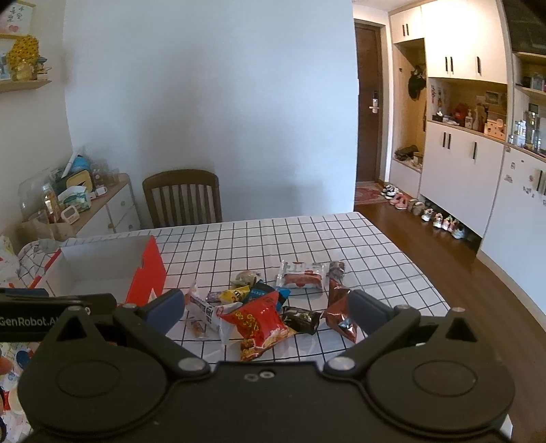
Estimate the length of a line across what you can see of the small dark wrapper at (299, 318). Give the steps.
Actual size ≈ 3.8 cm
Endpoints: (297, 332), (302, 308)
Size in the image = √((302 - 297)² + (332 - 308)²) = 25 px
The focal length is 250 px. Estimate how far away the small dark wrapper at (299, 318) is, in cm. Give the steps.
Distance from the camera = focal length · actual size / size in the image = 250 · 3.8 / 25 = 38.0 cm
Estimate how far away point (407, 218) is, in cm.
219.8
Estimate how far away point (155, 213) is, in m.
1.273
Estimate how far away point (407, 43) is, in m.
1.810
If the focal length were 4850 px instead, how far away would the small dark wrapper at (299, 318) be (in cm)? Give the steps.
Distance from the camera = focal length · actual size / size in the image = 4850 · 3.8 / 25 = 737.2 cm
